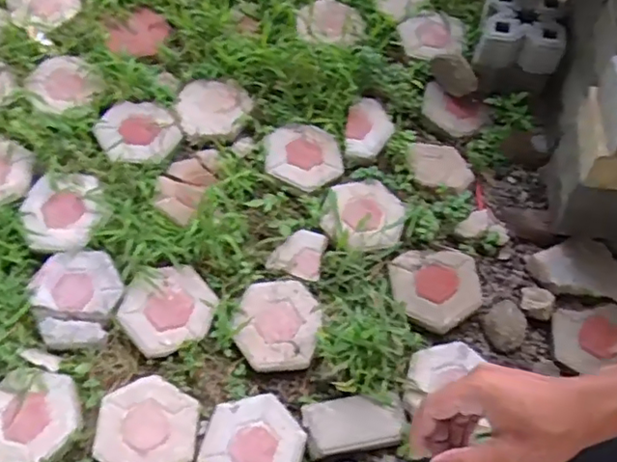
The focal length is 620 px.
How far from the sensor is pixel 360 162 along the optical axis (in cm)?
160.4

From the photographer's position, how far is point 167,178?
59.75 inches

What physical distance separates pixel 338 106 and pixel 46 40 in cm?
79.5

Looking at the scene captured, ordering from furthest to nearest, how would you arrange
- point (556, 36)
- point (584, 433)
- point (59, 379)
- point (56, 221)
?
point (556, 36), point (56, 221), point (59, 379), point (584, 433)

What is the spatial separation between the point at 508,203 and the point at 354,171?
1.335 feet

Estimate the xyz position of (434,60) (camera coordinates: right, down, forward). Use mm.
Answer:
(345, -470, 1713)

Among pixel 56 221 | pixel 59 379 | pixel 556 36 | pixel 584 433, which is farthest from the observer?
pixel 556 36

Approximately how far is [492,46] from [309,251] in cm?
73.2

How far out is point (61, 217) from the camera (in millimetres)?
1448

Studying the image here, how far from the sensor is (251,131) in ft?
5.273

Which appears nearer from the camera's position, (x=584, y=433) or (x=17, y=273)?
(x=584, y=433)

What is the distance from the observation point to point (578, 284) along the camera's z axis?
1.450m

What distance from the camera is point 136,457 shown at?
124.8 cm

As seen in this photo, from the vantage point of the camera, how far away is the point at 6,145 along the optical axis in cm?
148.9

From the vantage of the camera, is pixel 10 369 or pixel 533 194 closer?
pixel 10 369

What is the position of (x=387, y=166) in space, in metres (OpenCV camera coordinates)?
(0.201, -0.164, 1.583)

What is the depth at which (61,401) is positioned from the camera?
1.278 m

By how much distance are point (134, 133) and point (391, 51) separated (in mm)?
736

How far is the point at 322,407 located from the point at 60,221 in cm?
73.3

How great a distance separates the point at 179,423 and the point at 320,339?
33.8cm

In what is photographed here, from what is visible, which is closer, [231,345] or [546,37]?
[231,345]

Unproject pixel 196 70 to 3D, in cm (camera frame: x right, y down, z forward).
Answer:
(-29.6, -42.4, 164.3)

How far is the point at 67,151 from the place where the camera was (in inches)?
58.84
